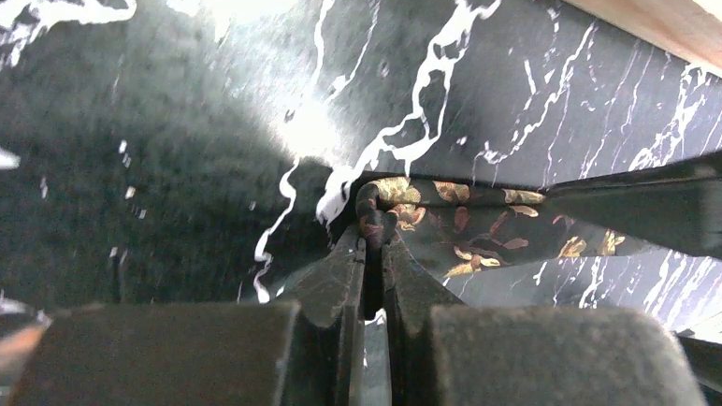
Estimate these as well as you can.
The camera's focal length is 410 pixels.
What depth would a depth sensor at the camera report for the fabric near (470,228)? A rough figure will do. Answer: ~19 centimetres.
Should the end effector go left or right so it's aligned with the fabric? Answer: Right.
